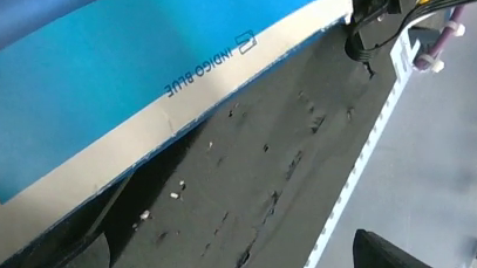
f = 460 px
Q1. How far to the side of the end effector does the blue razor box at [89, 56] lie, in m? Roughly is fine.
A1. I'd say 0.03 m left.

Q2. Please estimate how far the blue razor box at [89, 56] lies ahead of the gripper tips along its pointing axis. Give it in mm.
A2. Approx. 9 mm.

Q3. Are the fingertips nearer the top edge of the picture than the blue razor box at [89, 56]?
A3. No.

